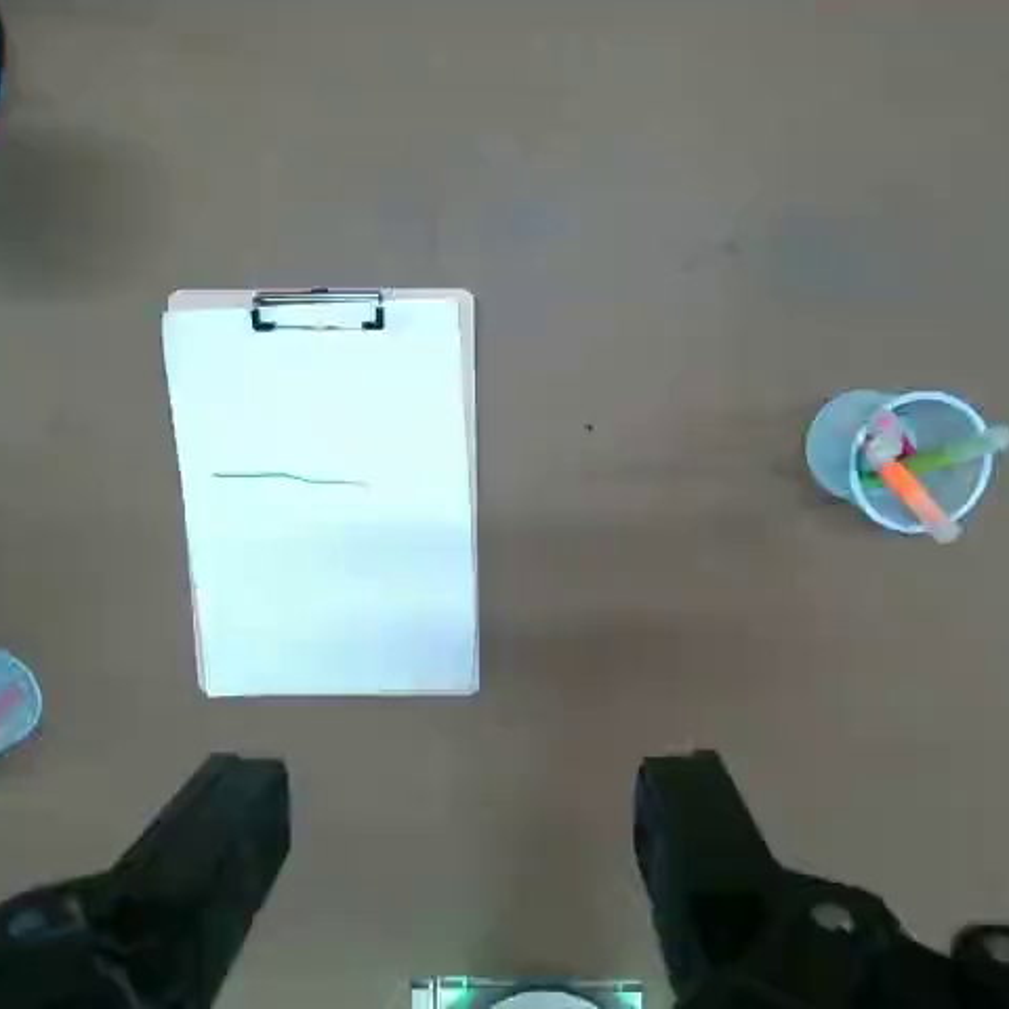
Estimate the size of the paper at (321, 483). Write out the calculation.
Actual size ≈ 27.6 cm
Opposite edges: (314, 332), (331, 692)
Apparent size = √((331 - 314)² + (692 - 332)²) = 360 px
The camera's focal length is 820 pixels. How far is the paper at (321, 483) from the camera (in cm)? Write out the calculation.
Distance = focal length × actual size / apparent size = 820 × 27.6 / 360 = 62.9 cm
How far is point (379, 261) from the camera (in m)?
0.578
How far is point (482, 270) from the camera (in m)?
0.579
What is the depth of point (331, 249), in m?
0.577
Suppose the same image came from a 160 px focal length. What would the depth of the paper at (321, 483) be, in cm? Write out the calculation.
Distance = focal length × actual size / apparent size = 160 × 27.6 / 360 = 12.3 cm
